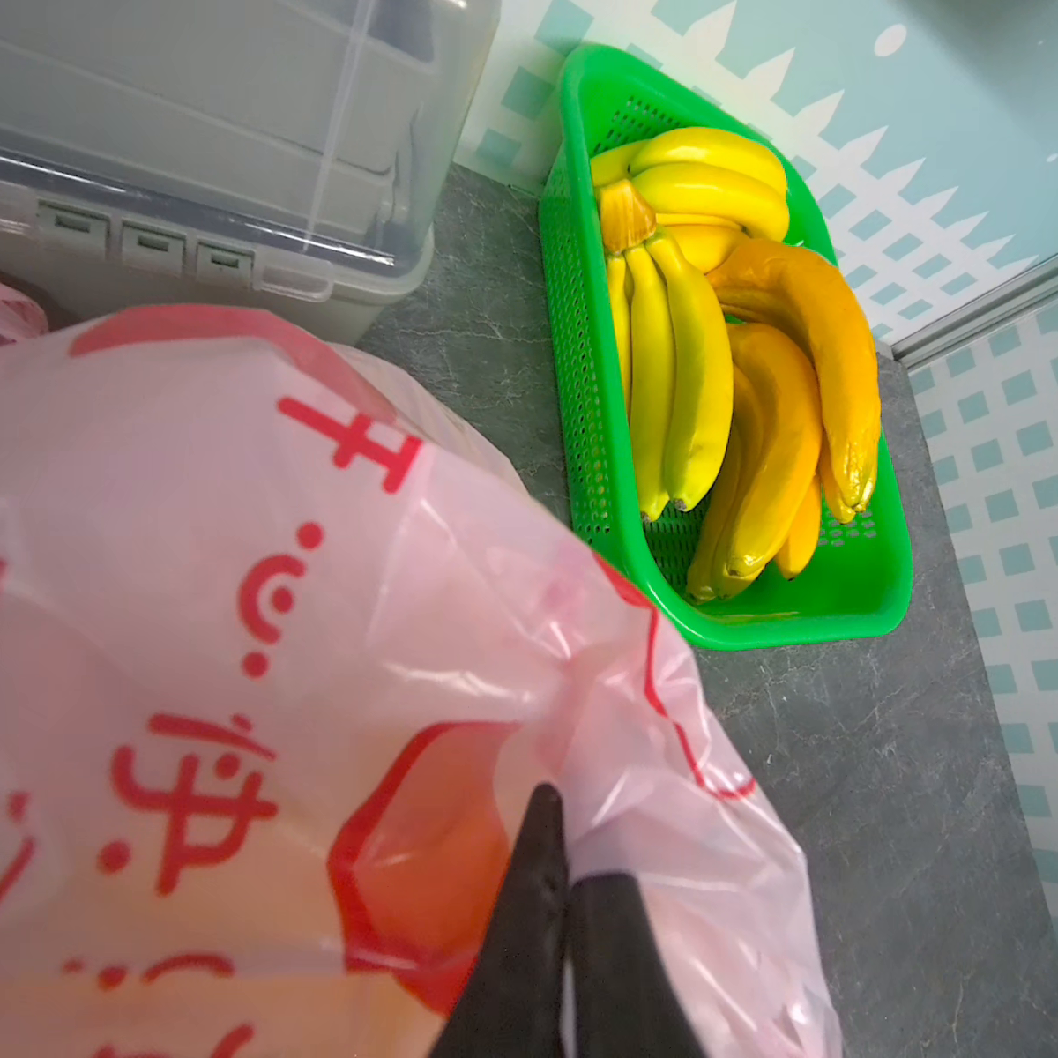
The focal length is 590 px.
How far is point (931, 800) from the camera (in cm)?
52.7
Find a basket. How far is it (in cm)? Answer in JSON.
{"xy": [629, 97], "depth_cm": 41.3}
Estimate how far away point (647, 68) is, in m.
0.410
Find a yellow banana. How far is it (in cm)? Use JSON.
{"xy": [699, 424], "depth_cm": 34.3}
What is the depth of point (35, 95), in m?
0.153
